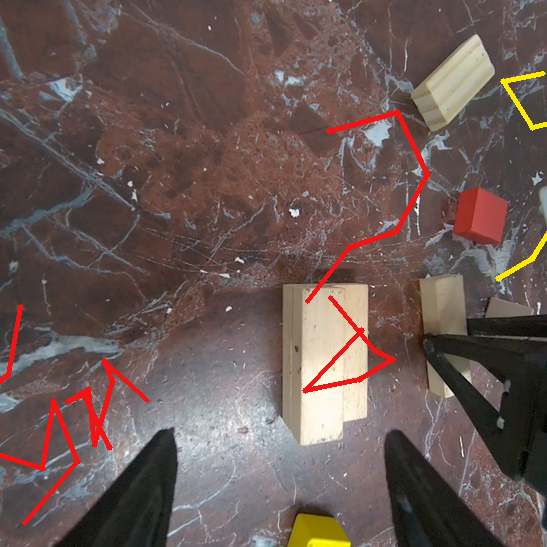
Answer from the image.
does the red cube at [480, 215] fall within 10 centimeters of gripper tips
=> No.
